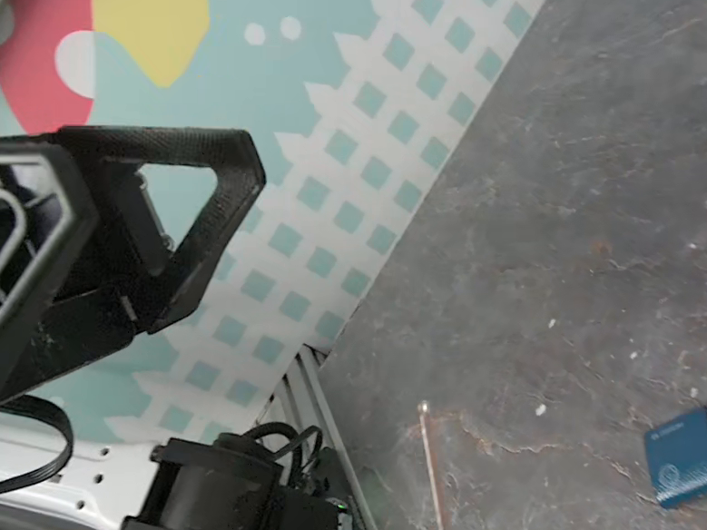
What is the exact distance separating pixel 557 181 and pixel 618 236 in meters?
0.101

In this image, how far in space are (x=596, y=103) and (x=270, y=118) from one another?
36.4 centimetres

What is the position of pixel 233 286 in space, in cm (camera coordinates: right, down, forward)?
(-12.9, 2.5, 74.6)

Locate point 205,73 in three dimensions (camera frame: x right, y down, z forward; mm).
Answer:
(-141, -181, 681)

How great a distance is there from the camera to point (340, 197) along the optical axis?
29.33 inches

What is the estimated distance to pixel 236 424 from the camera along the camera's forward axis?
79.2cm

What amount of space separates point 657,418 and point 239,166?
9.51 inches

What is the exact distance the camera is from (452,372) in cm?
47.6

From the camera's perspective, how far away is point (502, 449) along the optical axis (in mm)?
385

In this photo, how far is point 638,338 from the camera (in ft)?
1.074

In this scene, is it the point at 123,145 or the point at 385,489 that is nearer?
the point at 123,145

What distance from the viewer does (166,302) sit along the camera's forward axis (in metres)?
0.211

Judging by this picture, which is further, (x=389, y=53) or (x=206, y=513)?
(x=389, y=53)

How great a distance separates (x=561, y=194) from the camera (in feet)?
1.509

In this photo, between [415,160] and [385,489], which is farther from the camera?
[415,160]

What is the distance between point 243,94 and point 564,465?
510 mm

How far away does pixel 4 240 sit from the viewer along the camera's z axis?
189 millimetres

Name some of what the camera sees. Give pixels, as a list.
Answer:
- key (440, 508)
